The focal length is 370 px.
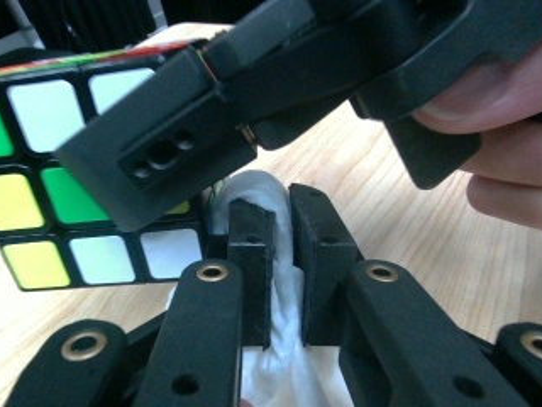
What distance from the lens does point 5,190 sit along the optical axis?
0.355ft

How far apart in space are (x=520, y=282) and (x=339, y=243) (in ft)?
0.415

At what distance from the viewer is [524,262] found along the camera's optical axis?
0.577 ft

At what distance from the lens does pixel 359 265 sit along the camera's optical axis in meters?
0.085

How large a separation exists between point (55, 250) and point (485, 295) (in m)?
0.174

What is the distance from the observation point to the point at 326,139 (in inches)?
10.32

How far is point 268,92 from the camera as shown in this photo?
0.211 feet

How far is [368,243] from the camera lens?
7.64 inches

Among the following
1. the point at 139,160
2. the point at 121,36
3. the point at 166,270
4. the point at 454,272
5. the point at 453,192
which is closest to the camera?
the point at 139,160

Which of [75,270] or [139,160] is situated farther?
[75,270]

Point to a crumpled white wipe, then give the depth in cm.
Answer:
(285, 340), 9.4 cm

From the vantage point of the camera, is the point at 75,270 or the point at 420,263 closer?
the point at 75,270

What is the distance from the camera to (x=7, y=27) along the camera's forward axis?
1475mm

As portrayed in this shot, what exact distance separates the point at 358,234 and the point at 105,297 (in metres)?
0.138

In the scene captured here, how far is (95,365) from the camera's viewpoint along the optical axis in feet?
0.191

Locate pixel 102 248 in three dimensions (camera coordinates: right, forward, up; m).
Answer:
(-0.057, 0.119, -0.015)

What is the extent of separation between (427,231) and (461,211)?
0.077ft

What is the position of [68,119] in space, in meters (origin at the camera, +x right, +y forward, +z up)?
(-0.055, 0.095, 0.023)
